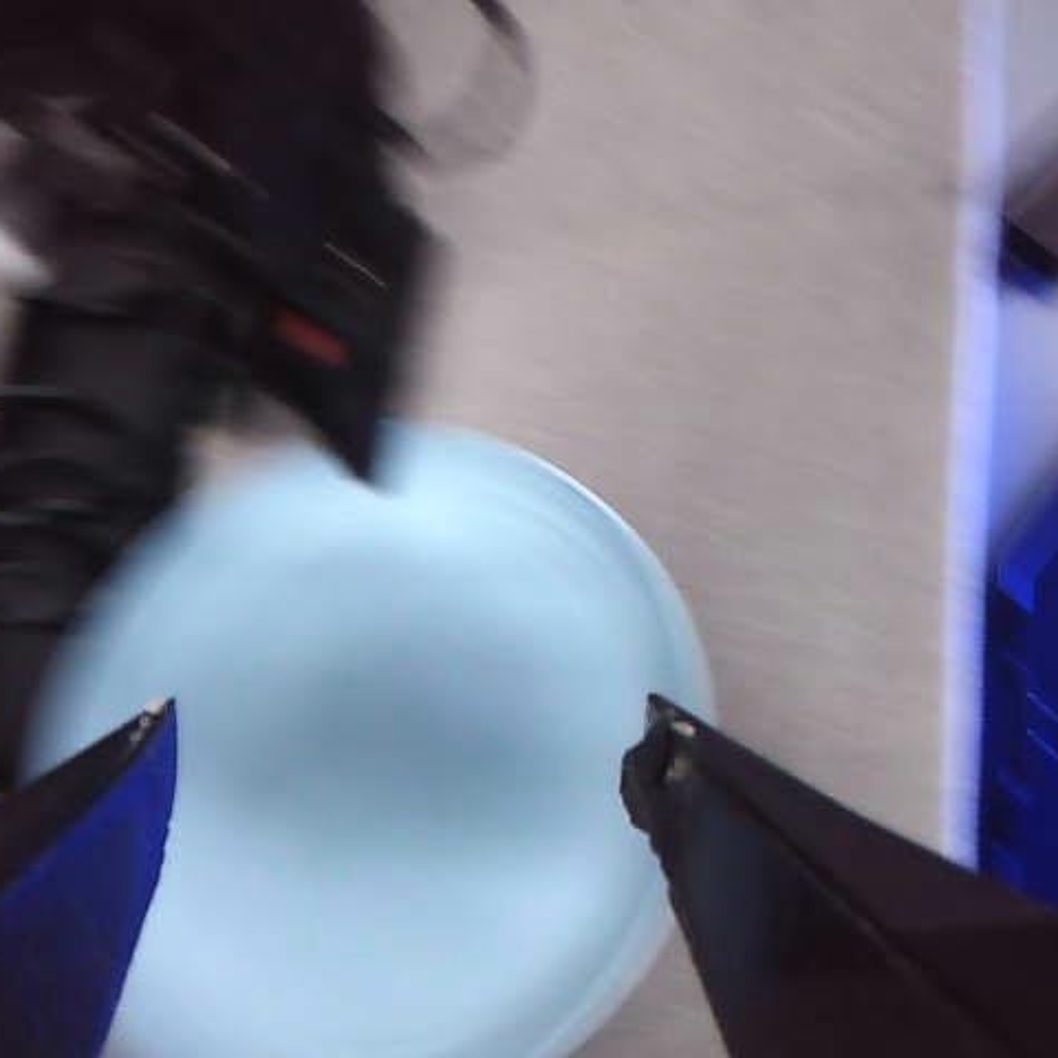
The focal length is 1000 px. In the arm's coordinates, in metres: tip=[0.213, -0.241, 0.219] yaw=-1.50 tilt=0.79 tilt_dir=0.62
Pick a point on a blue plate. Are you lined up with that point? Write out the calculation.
Blue plate: at (373, 748)
Where the gripper would land, going straight down: (734, 791)
Offset right in the picture ≈ -0.105 m
Offset up in the picture ≈ 0.014 m
Picture right, in the arm's axes = (cos(yaw), sin(yaw)) = (cos(-1.50), sin(-1.50)) = (0.071, -0.997)
Picture up, in the arm's axes = (-sin(yaw), cos(yaw)) = (0.997, 0.071)
Move = offset right × picture right + offset up × picture up = -0.105 × (0.071, -0.997) + 0.014 × (0.997, 0.071) = (0.007, 0.106) m
Goal = tip + move = (0.213, -0.241) + (0.007, 0.106) = (0.220, -0.135) m
Length of the move = √(0.007² + 0.106²) = 0.106 m
Lined up (within 0.02 m)? 0.106 ≥ 0.02, so no
